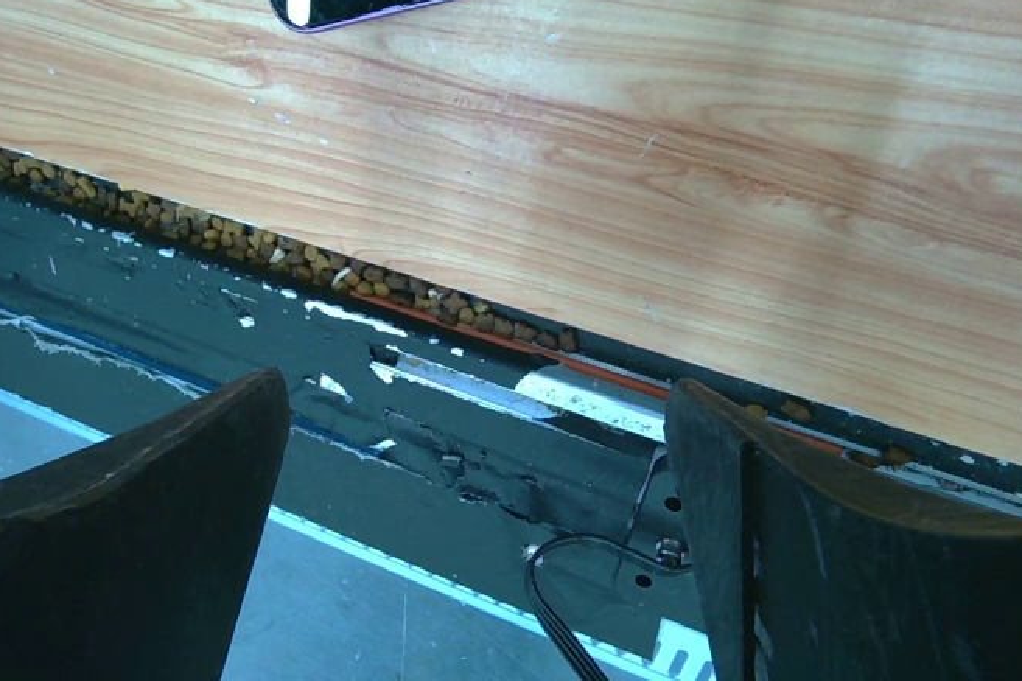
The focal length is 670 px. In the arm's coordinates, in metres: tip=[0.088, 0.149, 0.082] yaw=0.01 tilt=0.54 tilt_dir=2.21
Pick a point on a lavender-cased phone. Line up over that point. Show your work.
Lavender-cased phone: pixel (316, 24)
Spot straight below the gripper: (559, 267)
Error right in the picture ≈ -0.069 m
Error up in the picture ≈ 0.072 m
Picture right, in the arm's axes = (cos(yaw), sin(yaw)) = (cos(0.01), sin(0.01)) = (1.000, 0.010)
Picture up, in the arm's axes = (-sin(yaw), cos(yaw)) = (-0.010, 1.000)
Move = error right · picture right + error up · picture up = -0.069 · (1.000, 0.010) + 0.072 · (-0.010, 1.000) = (-0.070, 0.071) m
Target = tip + move = (0.088, 0.149) + (-0.070, 0.071) = (0.018, 0.220) m
Distance to move = √((-0.070)² + 0.071²) = 0.100 m
Lined up to begin with (within 0.02 m)? 0.100 ≥ 0.02, so no
